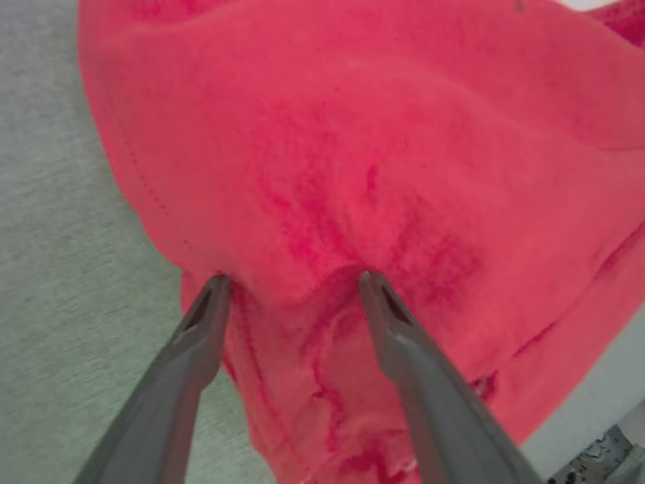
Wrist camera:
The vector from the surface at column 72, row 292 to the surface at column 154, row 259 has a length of 3.3 centimetres.
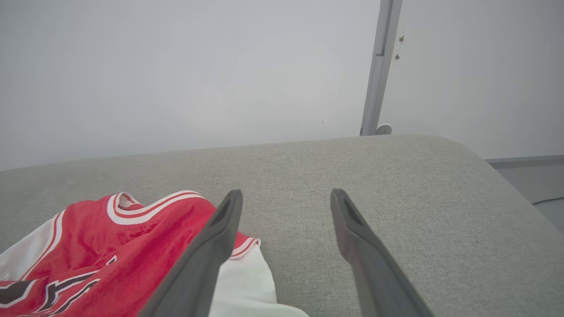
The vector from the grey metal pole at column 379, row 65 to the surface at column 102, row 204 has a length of 60.9 centimetres.
